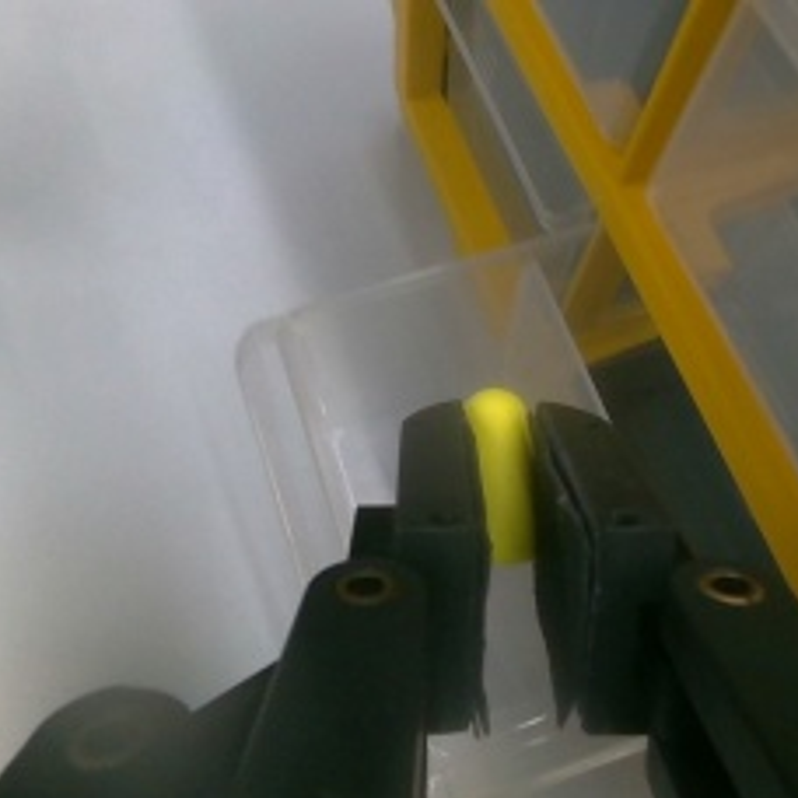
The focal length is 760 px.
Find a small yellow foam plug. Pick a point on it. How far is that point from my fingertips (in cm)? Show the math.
Where the fingertips would meet: pixel (492, 463), depth ≈ 11.2 cm
Small yellow foam plug: pixel (491, 411), depth ≈ 9.1 cm
Forward = object depth − fingertip depth = 9.1 − 11.2 = -2.1 cm
Right of the fingertips ≈ -0.2 cm
Down from the fingertips ≈ -0.7 cm
Distance = √(forward² + right² + down²) = √((-2.1)² + (-0.2)² + (-0.7)²) = 2.2 cm
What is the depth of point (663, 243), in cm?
17.6
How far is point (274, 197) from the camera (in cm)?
31.4
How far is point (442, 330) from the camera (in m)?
0.209
